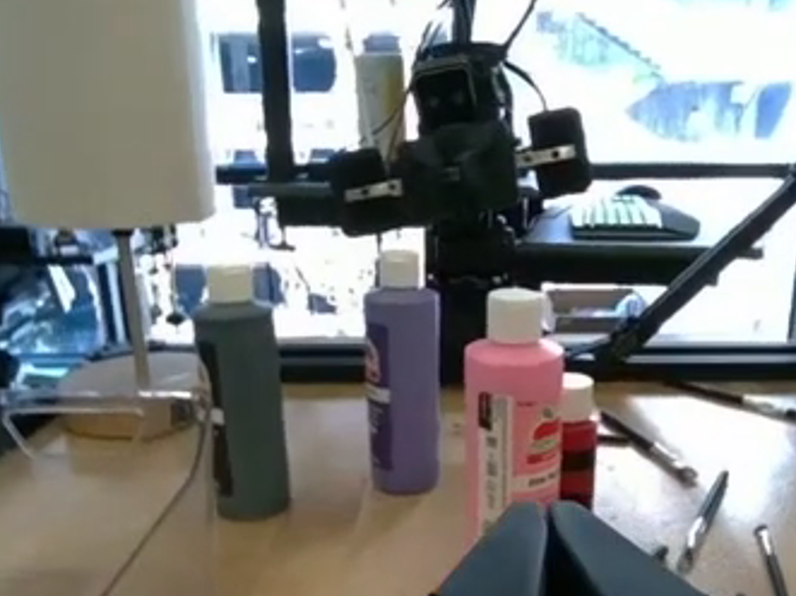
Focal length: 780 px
Would moving the gripper right in the camera's view bring it closer to the purple bottle @ [402, 304]? Answer: no
If a laser pointer's dot moved from the grey bottle @ [232, 320] to the pink bottle @ [515, 364] on a screen displaying this picture, would it travel right or left? Answer: right
If this photo were rotated 180 degrees, would the grey bottle @ [232, 320] end up to the left or right of the pink bottle @ [515, 364]? Answer: right
